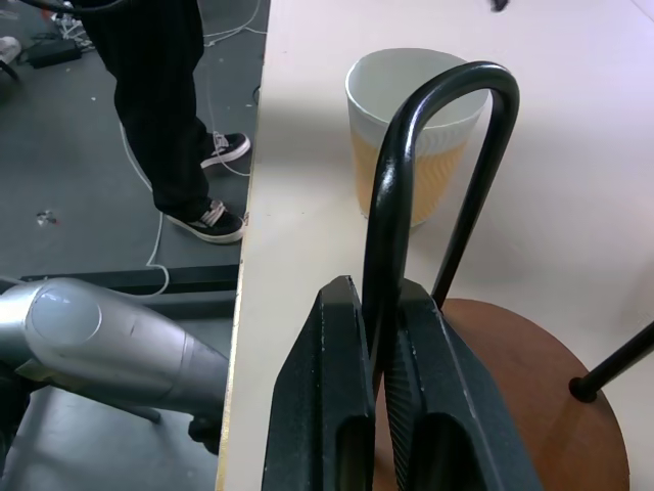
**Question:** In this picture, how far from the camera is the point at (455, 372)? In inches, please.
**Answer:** About 2.5 inches.

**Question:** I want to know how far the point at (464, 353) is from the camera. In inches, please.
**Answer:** About 2.7 inches.

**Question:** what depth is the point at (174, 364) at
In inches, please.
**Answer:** About 16.9 inches.

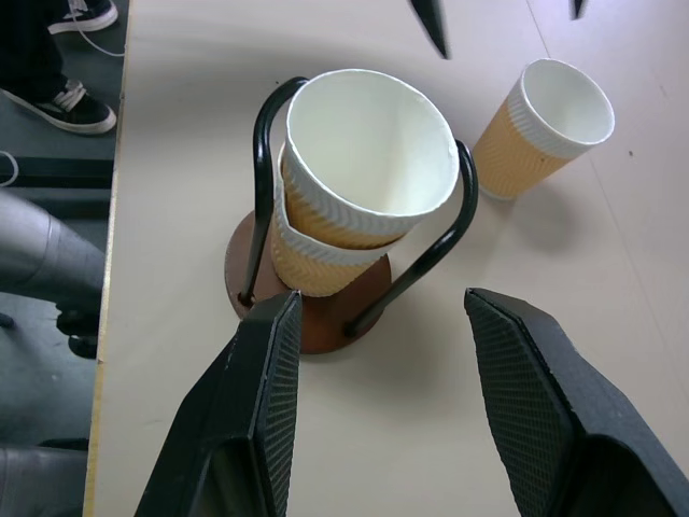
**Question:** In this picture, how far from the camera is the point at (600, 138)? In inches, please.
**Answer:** About 11.3 inches.

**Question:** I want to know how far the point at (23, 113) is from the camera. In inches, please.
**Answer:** About 42.8 inches.

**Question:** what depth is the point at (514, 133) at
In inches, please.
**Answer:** About 11.6 inches.

